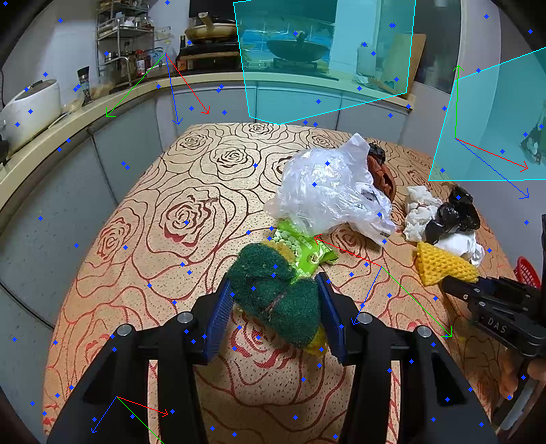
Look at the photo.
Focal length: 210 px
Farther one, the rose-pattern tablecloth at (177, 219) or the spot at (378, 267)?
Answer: The rose-pattern tablecloth at (177, 219).
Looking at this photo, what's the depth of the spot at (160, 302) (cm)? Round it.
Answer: About 15 cm.
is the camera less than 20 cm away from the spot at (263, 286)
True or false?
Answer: True.
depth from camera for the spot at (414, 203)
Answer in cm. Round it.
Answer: About 23 cm.
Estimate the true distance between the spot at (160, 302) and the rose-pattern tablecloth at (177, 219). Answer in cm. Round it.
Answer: About 10 cm.
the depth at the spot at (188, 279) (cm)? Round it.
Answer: About 17 cm.
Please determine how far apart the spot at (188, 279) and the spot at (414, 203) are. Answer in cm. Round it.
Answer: About 27 cm.
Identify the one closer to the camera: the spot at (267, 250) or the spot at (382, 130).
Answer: The spot at (267, 250).
